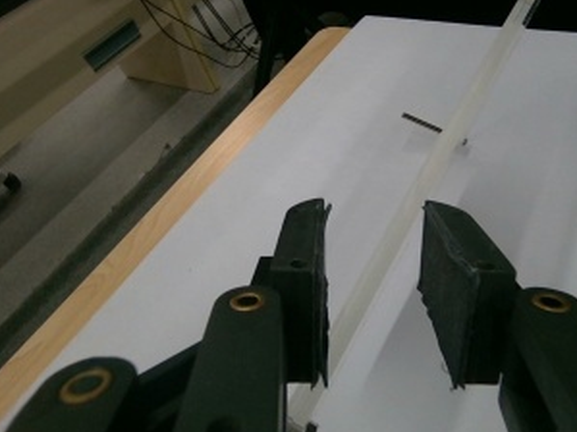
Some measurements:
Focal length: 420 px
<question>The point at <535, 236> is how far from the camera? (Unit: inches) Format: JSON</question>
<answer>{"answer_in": 12.8}</answer>
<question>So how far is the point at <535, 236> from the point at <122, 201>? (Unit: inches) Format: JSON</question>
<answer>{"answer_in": 54.5}</answer>
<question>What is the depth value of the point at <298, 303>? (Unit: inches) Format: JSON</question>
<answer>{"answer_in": 3.1}</answer>
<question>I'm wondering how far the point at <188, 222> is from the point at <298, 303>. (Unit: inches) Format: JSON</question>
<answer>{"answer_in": 15.3}</answer>
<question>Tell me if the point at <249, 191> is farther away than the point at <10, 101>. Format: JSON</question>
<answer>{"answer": false}</answer>
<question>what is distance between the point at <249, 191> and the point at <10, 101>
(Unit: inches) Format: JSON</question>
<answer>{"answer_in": 42.9}</answer>
